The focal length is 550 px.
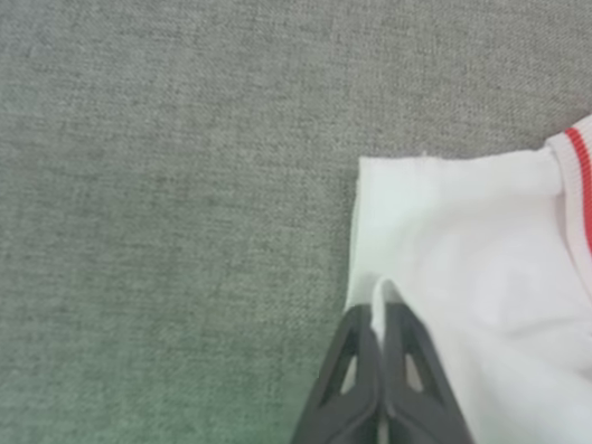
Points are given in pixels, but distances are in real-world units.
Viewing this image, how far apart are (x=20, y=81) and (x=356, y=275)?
0.083 metres

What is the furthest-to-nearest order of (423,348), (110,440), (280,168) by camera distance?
(280,168)
(110,440)
(423,348)

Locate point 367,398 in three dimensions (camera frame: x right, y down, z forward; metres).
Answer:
(0.010, 0.025, 0.076)

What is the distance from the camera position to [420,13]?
0.146 m

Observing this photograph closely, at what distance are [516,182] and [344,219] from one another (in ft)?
0.137

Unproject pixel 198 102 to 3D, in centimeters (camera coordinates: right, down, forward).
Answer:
(-2.1, -2.7, 13.0)

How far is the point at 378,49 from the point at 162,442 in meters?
0.103

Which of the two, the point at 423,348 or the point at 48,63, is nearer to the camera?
the point at 423,348

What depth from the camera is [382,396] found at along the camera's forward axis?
77mm

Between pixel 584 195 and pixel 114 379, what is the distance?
0.358 ft

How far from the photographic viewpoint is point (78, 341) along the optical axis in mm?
110

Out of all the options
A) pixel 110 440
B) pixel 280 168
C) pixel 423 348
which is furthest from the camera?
pixel 280 168

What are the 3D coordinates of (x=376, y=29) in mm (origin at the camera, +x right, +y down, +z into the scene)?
(21, -49, 143)

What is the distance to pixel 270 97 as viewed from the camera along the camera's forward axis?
132mm

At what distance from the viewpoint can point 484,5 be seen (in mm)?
149

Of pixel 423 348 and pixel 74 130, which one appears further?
pixel 74 130

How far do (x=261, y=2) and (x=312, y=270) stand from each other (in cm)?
7.0

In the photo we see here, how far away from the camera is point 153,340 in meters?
0.111

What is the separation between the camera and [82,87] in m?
0.130

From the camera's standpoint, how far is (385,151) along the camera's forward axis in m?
0.129

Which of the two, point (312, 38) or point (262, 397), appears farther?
point (312, 38)

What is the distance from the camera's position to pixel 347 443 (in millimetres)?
70

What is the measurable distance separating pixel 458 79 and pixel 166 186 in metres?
0.076
